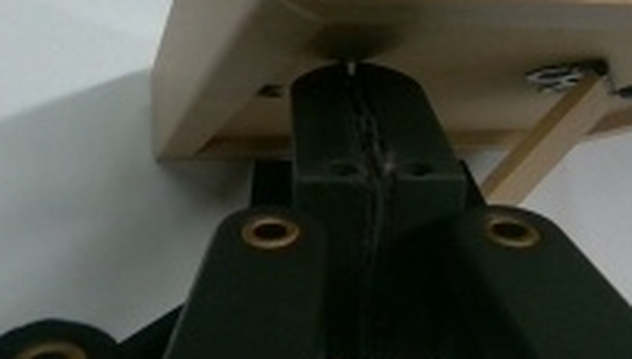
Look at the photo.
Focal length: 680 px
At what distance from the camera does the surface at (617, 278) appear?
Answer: 7.6 inches
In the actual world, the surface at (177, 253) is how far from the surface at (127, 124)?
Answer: 1.5 inches
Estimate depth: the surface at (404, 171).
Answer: 2.9 inches
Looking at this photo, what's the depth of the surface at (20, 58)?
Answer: 7.0 inches
